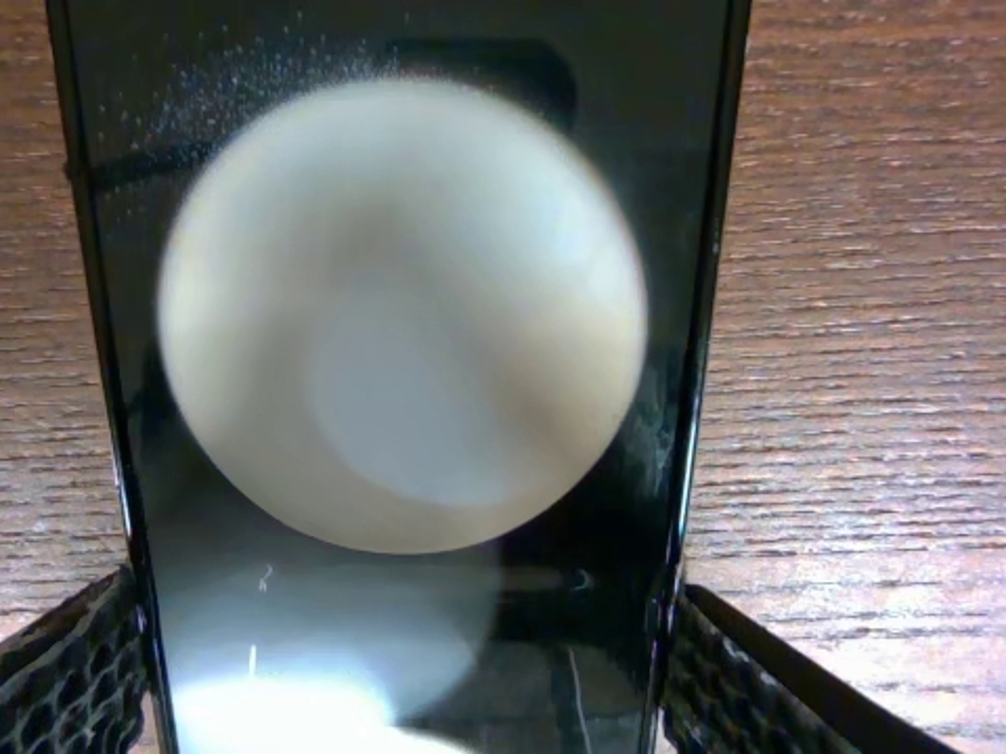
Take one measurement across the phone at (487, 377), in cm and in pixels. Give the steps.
Actual span ≈ 7.5 cm
Opposite edges: (103, 377), (701, 377)
Span in the image = 701 - 103 = 598 px
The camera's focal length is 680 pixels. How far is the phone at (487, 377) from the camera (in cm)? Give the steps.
Distance = focal length * actual span / span in the image = 680 * 7.5 / 598 = 8.5 cm
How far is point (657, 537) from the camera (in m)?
0.090
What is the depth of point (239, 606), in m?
0.091
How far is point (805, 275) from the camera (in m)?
0.085
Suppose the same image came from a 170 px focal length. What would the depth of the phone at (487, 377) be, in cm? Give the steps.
Distance = focal length * actual span / span in the image = 170 * 7.5 / 598 = 2.1 cm
